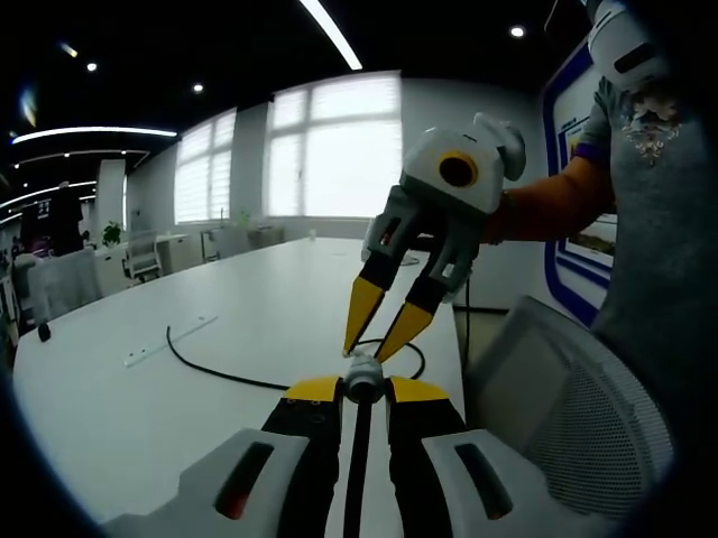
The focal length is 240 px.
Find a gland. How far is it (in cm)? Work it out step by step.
Location: (361, 377)
Edges: (344, 376), (383, 376)
Size in the image = 383 - 344 = 39 px
Physical size ~ 1.8 cm
Depth = focal length * physical size / size in the image = 240 * 1.8 / 39 = 11.1 cm
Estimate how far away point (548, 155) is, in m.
1.63
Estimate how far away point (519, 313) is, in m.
0.29
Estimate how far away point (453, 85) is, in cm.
180.6
